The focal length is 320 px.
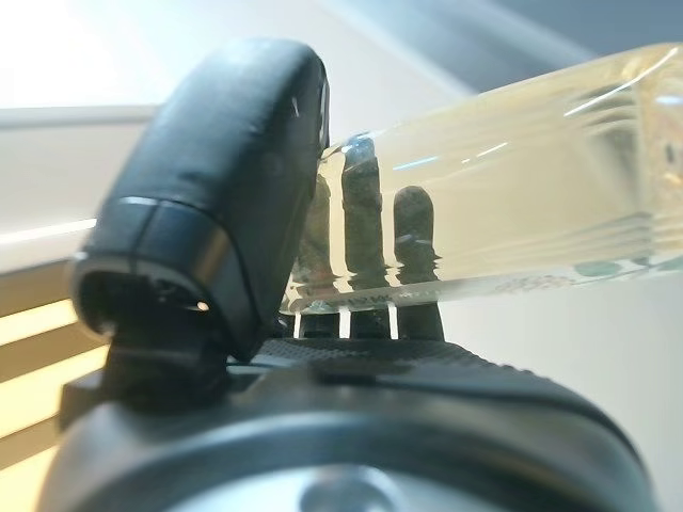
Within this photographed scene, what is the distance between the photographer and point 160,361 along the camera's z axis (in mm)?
51

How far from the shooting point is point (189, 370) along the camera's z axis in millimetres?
50

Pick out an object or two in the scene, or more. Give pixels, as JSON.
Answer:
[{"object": "bottle", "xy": [513, 187]}]
